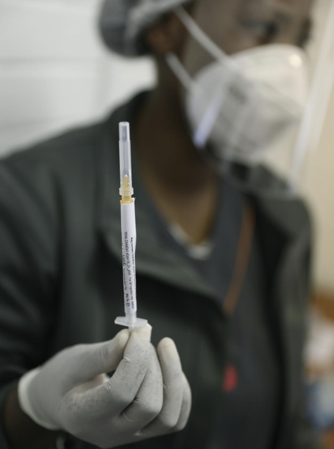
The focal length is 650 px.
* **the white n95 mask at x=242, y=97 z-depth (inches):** 26.1
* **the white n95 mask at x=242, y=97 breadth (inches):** 5.1
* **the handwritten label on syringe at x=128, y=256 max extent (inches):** 2.7
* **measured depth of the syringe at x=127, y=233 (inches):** 16.0
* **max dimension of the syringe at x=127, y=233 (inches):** 5.1
